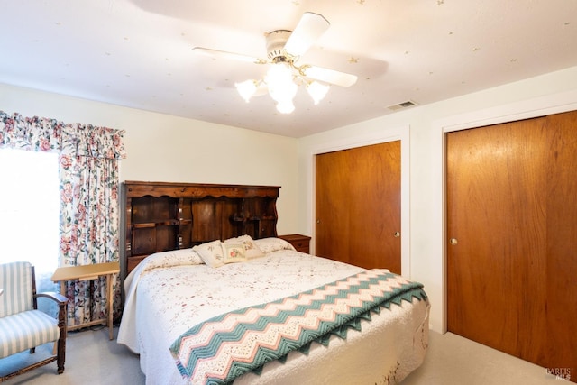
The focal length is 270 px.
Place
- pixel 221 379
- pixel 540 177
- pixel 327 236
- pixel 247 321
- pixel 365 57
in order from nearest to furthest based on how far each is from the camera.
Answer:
pixel 221 379 < pixel 247 321 < pixel 365 57 < pixel 540 177 < pixel 327 236

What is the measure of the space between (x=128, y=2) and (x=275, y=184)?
10.1 ft

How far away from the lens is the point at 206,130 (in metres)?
3.58

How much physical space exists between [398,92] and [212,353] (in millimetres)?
2557

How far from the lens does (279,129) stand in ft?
12.9

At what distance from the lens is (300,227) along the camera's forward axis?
176 inches

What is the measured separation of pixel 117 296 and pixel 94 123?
6.14 feet

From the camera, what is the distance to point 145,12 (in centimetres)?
146

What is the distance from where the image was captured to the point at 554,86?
2.15 metres

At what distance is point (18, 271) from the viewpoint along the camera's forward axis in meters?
2.29

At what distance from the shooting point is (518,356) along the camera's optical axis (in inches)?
94.1

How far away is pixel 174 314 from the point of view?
1705 mm

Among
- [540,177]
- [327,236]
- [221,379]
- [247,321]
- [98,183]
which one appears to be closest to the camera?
[221,379]

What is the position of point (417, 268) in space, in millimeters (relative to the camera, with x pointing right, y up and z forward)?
(1445, -846, 3004)

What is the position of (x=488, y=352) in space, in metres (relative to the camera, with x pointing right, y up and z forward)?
(1.83, -1.47, 2.46)

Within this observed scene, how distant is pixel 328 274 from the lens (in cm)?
245

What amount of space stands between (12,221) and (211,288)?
6.76ft

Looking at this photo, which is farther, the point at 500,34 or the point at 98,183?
the point at 98,183

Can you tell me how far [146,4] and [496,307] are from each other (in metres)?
3.55

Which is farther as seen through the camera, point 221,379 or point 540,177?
point 540,177

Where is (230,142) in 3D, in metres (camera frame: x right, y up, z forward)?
(-0.82, 0.70, 3.81)

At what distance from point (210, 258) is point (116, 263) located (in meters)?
0.96

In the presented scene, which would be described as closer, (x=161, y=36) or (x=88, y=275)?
(x=161, y=36)
